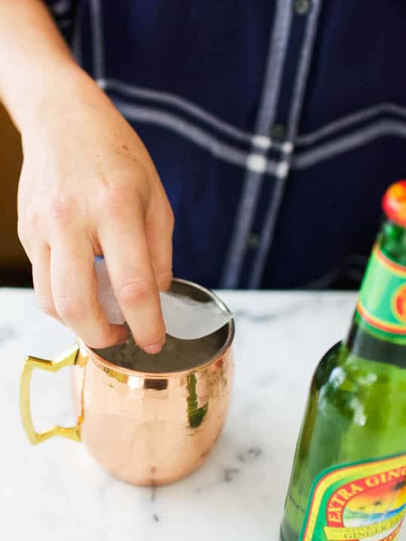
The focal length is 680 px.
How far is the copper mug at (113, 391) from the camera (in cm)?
47.6
